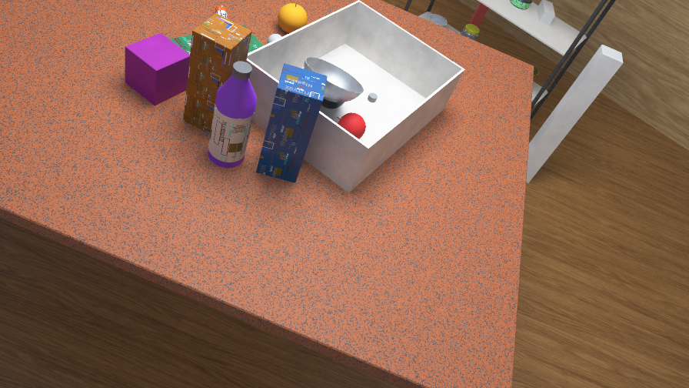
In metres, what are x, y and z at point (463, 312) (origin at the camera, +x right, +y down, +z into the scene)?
(0.202, 0.201, 0.951)

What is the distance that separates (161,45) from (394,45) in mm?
532

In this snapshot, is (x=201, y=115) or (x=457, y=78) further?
(x=457, y=78)

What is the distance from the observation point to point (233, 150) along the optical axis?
0.980 metres

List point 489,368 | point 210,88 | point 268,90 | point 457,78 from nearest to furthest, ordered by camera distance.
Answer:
point 489,368 → point 210,88 → point 268,90 → point 457,78

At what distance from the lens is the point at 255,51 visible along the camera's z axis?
1059 millimetres

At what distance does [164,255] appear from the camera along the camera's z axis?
85.8 cm

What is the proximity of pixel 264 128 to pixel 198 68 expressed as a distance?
0.192 metres

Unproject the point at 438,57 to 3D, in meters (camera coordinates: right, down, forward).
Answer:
(0.212, -0.307, 1.254)

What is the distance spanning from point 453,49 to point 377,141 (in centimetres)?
65.2

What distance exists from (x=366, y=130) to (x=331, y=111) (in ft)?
0.285

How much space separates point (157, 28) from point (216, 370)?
0.903 m

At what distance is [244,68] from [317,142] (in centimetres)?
21.2

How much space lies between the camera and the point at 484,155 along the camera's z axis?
125.4 cm

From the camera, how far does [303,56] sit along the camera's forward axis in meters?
1.237

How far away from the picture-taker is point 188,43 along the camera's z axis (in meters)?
1.191

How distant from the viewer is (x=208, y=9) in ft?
4.315

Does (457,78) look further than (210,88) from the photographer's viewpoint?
Yes

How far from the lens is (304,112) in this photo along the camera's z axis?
2.985 ft

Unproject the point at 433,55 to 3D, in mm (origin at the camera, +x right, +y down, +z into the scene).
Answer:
(200, -311, 1259)

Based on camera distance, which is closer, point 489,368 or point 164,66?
point 489,368

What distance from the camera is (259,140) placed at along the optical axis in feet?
3.542

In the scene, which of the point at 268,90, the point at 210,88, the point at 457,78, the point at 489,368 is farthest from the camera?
the point at 457,78
